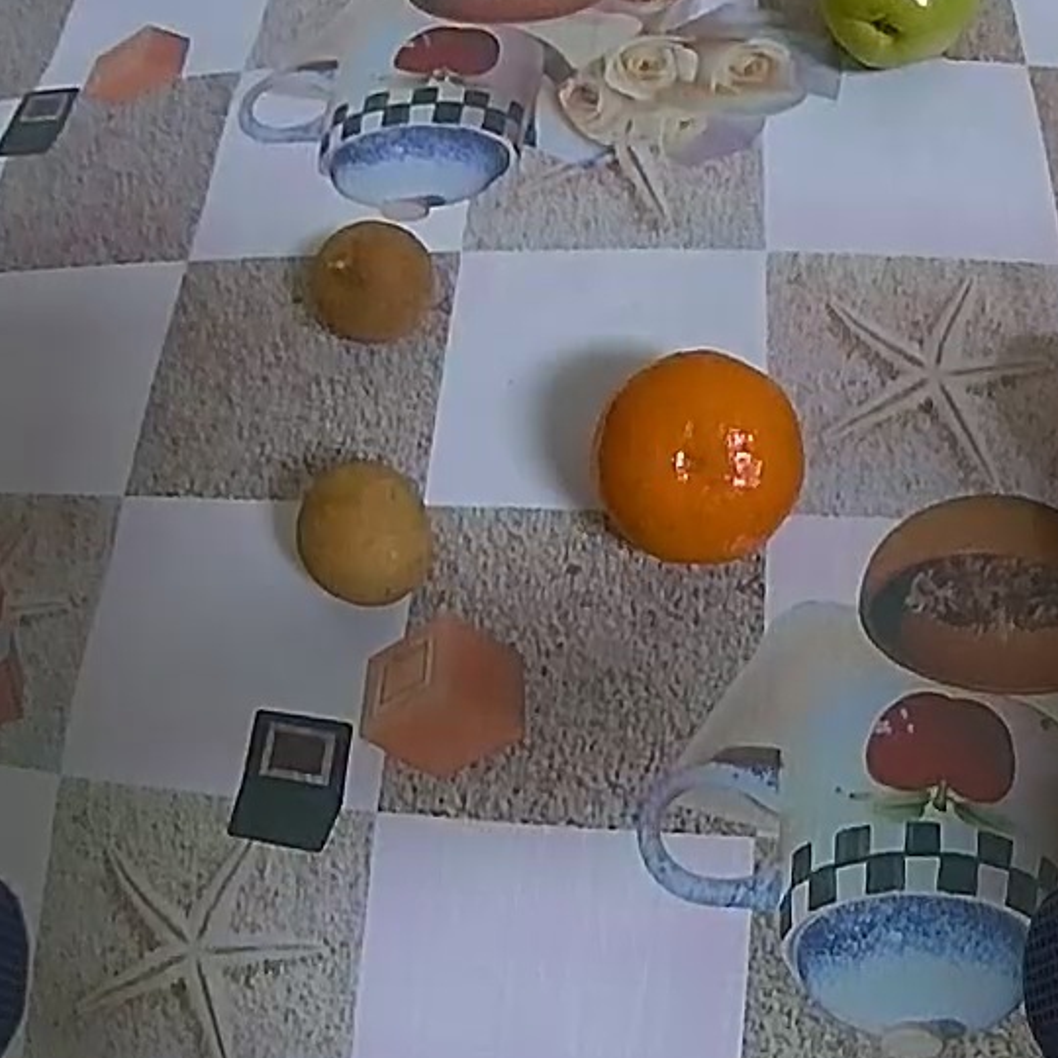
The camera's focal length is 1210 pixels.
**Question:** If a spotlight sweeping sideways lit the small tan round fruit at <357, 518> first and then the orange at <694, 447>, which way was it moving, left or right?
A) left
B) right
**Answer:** B

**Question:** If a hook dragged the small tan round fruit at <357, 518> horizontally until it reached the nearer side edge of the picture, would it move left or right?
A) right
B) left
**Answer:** B

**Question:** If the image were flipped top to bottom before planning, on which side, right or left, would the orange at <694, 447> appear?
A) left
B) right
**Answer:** B

